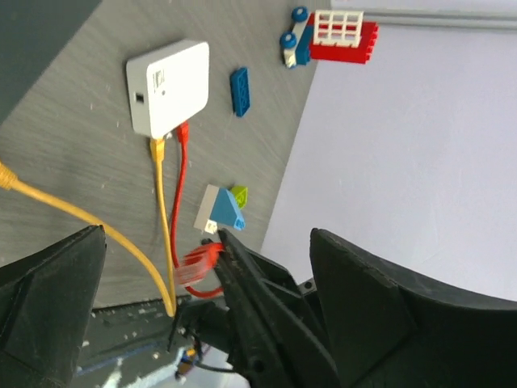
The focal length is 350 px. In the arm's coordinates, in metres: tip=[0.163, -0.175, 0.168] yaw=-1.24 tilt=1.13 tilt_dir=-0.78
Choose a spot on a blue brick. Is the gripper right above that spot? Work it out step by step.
Blue brick: at (239, 76)
Where the gripper would land: (4, 178)
Offset right in the picture ≈ 0.340 m
Offset up in the picture ≈ 0.020 m
Picture right, in the arm's axes = (cos(yaw), sin(yaw)) = (cos(-1.24), sin(-1.24)) = (0.325, -0.946)
Picture up, in the arm's axes = (-sin(yaw), cos(yaw)) = (0.946, 0.325)
Move = offset right × picture right + offset up × picture up = 0.340 × (0.325, -0.946) + 0.020 × (0.946, 0.325) = (0.129, -0.315) m
New position = tip + move = (0.163, -0.175) + (0.129, -0.315) = (0.292, -0.490) m
Length of the move = √(0.129² + (-0.315)²) = 0.340 m
Lined up (within 0.02 m)? 0.340 ≥ 0.02, so no
